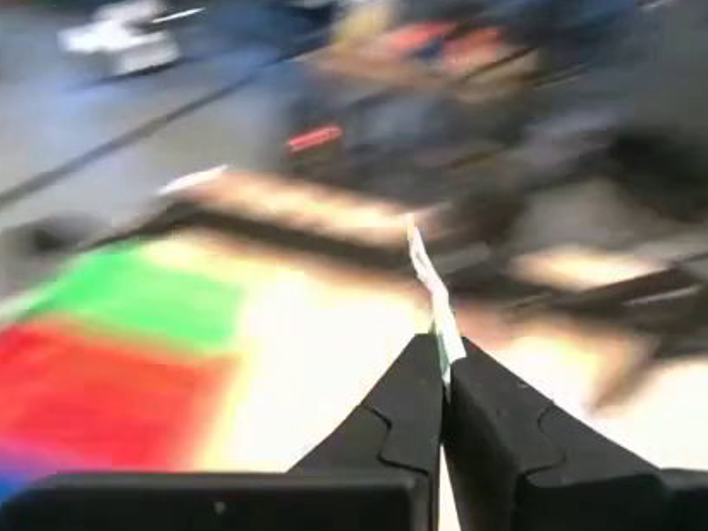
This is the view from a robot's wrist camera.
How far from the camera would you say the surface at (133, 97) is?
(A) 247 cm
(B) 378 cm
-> (B) 378 cm
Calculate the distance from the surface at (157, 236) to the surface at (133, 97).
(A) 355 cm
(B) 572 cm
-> (A) 355 cm
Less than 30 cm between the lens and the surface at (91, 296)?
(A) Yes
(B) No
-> (B) No
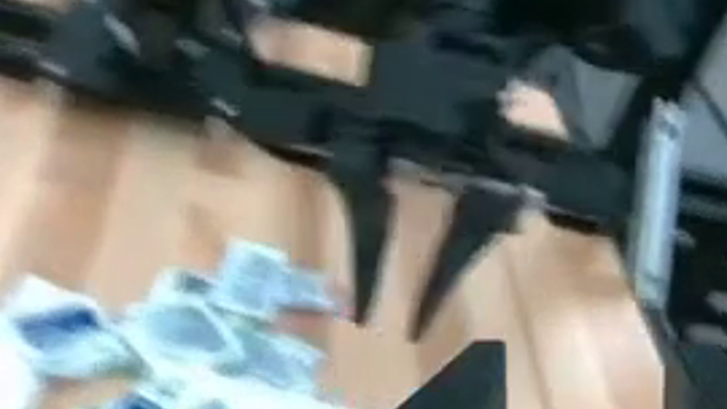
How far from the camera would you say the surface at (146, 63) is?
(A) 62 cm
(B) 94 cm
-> (A) 62 cm
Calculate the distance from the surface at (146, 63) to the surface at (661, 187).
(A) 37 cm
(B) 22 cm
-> (A) 37 cm
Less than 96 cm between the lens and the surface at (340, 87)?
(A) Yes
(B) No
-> (A) Yes
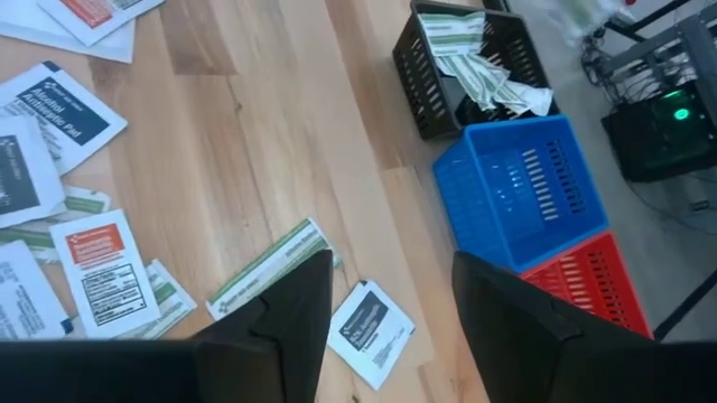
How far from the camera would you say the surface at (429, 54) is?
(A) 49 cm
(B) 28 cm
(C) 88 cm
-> (B) 28 cm
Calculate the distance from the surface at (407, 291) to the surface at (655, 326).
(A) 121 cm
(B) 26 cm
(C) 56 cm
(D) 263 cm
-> (D) 263 cm
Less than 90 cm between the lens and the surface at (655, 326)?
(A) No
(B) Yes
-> (A) No
